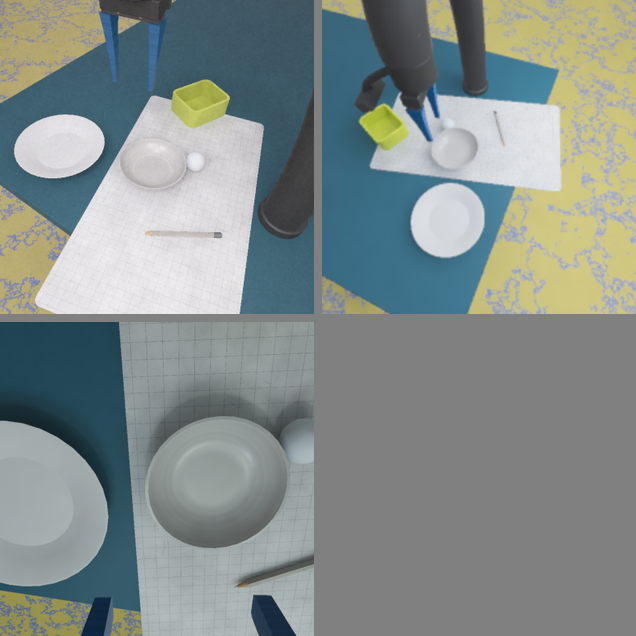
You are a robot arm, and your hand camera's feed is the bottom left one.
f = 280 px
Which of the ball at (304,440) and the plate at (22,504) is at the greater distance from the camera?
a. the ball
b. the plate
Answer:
b
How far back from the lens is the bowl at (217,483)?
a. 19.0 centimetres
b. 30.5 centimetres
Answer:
b
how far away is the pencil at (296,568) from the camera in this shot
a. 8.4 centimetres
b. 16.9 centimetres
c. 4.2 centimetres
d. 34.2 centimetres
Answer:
d
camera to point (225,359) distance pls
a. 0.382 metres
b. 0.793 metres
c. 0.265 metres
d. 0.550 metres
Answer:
c
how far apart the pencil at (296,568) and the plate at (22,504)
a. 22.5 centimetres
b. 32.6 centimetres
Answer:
b
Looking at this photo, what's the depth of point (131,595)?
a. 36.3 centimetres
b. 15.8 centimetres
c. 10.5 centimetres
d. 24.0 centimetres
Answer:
a
